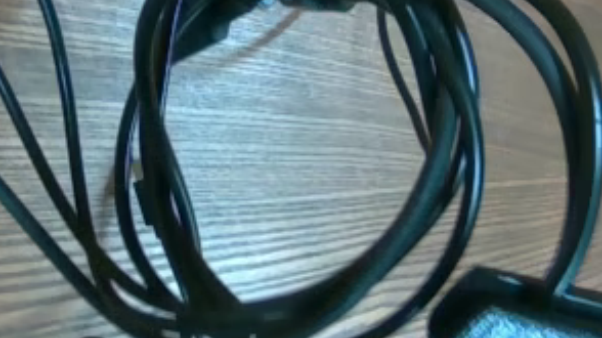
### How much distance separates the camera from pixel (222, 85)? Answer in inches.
9 inches

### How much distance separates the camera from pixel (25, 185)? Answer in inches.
8 inches

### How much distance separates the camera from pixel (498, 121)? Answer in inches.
16 inches

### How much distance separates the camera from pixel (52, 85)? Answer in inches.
7 inches

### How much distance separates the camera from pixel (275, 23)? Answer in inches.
10 inches

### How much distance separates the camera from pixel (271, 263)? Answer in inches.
11 inches

